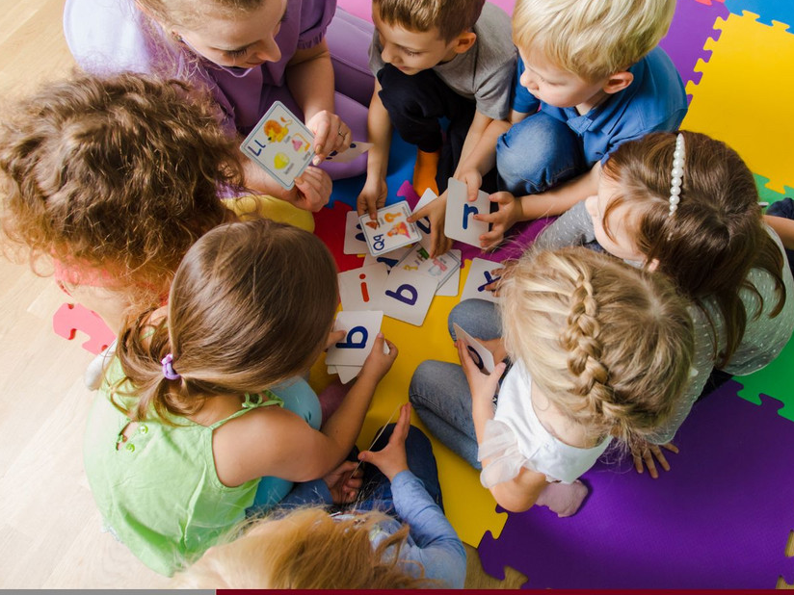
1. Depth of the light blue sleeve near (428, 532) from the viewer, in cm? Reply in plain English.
In this image, the depth of the light blue sleeve near (428, 532) is roughly 113 centimeters.
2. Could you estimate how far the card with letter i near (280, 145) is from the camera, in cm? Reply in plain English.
From where the picture was taken, the card with letter i near (280, 145) is about 119 centimeters away.
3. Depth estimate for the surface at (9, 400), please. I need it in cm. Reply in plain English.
The camera sees the surface at (9, 400) at a depth of 134 centimeters.
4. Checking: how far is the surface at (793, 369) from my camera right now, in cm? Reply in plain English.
From the lens, the surface at (793, 369) is about 137 centimeters away.
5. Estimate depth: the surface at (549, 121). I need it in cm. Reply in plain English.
Relative to the camera, the surface at (549, 121) sits at a depth of 131 centimeters.
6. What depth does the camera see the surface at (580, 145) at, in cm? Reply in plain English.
The estimated depth of the surface at (580, 145) from the camera is 136 centimeters.
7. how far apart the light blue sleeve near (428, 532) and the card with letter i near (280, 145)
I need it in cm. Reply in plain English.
The straight-line distance between the light blue sleeve near (428, 532) and the card with letter i near (280, 145) is 62 centimeters.
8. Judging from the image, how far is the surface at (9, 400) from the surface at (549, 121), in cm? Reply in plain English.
Measured point to point, the surface at (9, 400) and the surface at (549, 121) are 105 centimeters apart.
